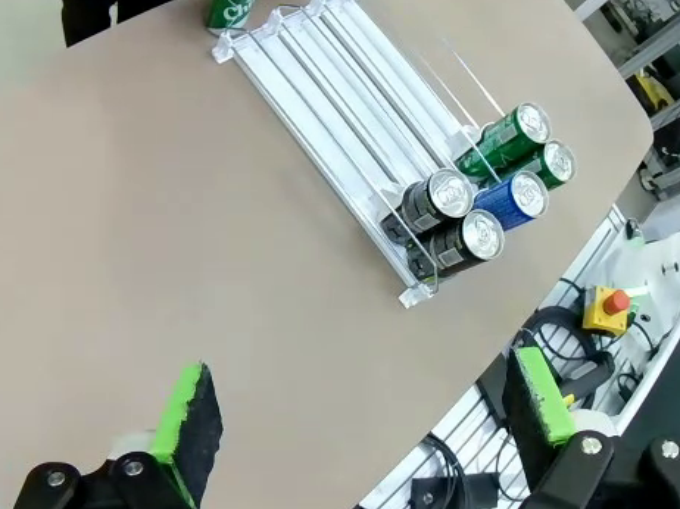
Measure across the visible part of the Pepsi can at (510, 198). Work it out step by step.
True size ≈ 4.8 cm
Edge pixels: (502, 182), (524, 222)
Size in pixels = sqrt((524 - 502)^2 + (222 - 182)^2) = 46 px
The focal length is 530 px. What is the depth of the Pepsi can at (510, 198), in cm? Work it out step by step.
Distance = focal length * true size / size in pixels = 530 * 4.8 / 46 = 55.3 cm
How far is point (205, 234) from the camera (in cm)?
54.4
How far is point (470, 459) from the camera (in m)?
0.74
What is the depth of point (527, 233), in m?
0.71
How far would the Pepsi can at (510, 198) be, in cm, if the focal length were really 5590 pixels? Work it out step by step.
Distance = focal length * true size / size in pixels = 5590 * 4.8 / 46 = 583.3 cm
